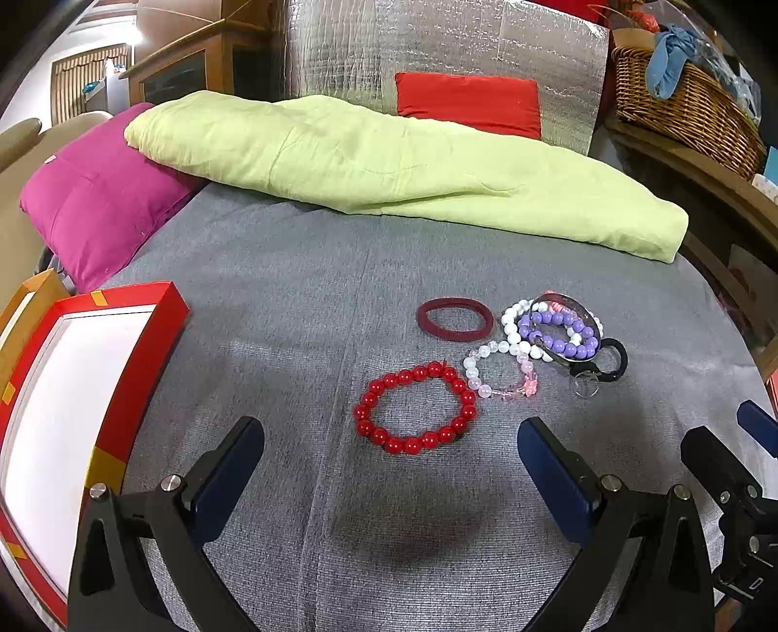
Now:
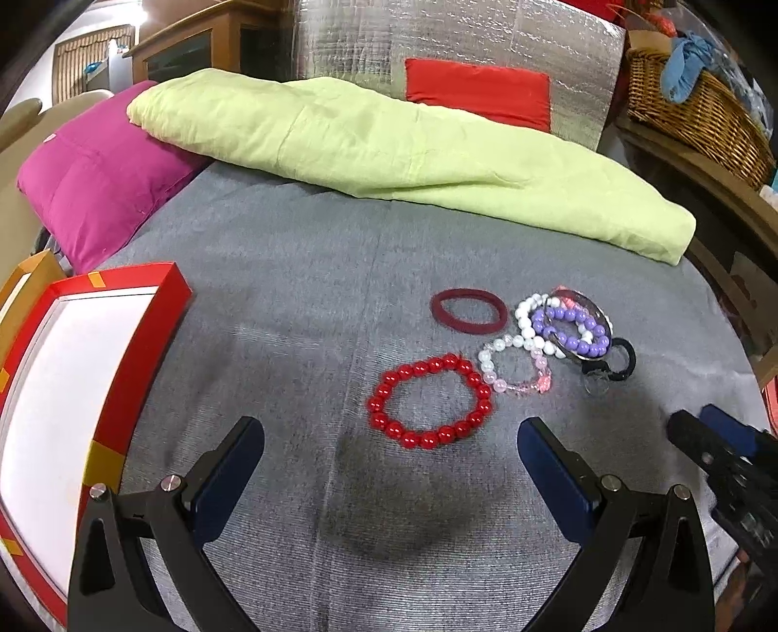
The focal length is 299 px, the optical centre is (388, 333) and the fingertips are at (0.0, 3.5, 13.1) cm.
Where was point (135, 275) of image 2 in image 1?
[135, 294]
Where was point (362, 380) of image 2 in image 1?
[349, 390]
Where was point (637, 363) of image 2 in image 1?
[629, 363]
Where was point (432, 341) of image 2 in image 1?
[418, 350]
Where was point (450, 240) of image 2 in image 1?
[438, 252]
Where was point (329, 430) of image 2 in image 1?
[318, 438]
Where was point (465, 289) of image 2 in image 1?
[451, 298]
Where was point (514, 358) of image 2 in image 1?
[500, 363]
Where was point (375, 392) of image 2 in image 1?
[362, 400]
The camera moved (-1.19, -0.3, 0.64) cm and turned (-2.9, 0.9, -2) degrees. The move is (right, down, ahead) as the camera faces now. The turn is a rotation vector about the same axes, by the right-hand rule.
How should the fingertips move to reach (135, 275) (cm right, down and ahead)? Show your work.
Same point in image 1: (135, 294)
Lens distortion: too large to triangulate
Estimated depth ≈ 16.8 cm
Right of the camera ≈ -19.8 cm
Down from the camera ≈ -4.6 cm
From the fingertips = (right, down, depth) − fingertips = (-19.8, -4.6, 16.8) − (0.0, 3.5, 13.1) = (-19.8, -8.1, 3.7) cm
Would closing now pinch that exact spot? no
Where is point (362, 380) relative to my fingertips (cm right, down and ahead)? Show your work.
Same point in image 1: (349, 390)
Lens distortion: small
Corrected for the turn = (349, 390) rotated by (2.9, -0.9, 2) degrees = (343, 373)
Parallax in x = 343 − 362 = -19 px
Pixels from centre = 343 − 388 = -45 px
Depth = (focal length × move right − pixels from centre × move ahead) / parallax = (299 × (-1.19) − (-45) × 0.64) / (-19) = (-355.81 − (-28.8)) / (-19) = -327.01 / (-19) = 17.2 cm
Right of the camera = (x − centre x) × depth / focal length = (362 − 388) × 17.2 / 299 = -1.5 cm
Down from the camera = (y − centre y) × depth / focal length = (380 − 333) × 17.2 / 299 = 2.7 cm
From the fingertips = (right, down, depth) − fingertips = (-1.5, 2.7, 17.2) − (0.0, 3.5, 13.1) = (-1.5, -0.8, 4.1) cm
Would closing now pinch that exact spot? no
